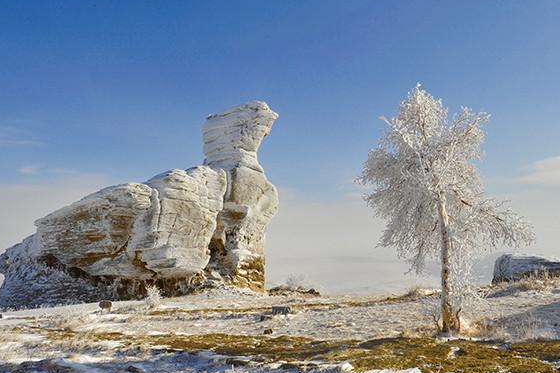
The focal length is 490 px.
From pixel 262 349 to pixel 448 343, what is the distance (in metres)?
3.97

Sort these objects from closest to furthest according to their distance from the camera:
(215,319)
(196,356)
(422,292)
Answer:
(196,356) < (215,319) < (422,292)

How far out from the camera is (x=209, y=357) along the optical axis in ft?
33.1

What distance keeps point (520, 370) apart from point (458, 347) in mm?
2704

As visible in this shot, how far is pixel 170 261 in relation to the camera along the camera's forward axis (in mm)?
29644

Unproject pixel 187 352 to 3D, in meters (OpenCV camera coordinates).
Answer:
(-1.86, 3.41, 10.62)

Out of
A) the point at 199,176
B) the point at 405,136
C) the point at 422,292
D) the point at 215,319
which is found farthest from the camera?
the point at 199,176

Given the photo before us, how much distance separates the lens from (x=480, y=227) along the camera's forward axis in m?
13.4

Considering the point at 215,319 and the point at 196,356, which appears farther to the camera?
the point at 215,319

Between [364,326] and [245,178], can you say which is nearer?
[364,326]

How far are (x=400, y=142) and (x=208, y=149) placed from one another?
2690 cm

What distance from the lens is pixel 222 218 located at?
35.9 m

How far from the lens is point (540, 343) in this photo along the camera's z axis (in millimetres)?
9484

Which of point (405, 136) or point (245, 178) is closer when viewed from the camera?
point (405, 136)

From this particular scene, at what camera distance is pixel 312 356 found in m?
9.42

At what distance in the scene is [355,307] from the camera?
21088mm

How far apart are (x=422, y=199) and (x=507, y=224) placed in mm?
2519

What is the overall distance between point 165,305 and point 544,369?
20.7m

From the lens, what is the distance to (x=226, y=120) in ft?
128

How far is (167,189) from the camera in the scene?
99.4 feet

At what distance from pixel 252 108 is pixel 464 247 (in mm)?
27680

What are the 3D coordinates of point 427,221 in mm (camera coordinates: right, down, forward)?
(4289, 1018, 13908)

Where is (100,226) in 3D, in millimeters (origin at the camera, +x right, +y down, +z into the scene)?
(-9728, 2154, 28533)
